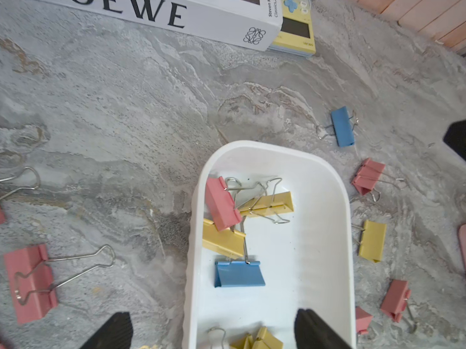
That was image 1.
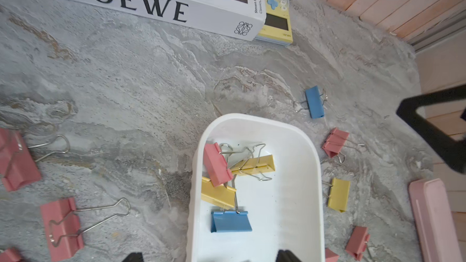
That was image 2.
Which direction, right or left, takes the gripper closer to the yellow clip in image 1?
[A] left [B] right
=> [B] right
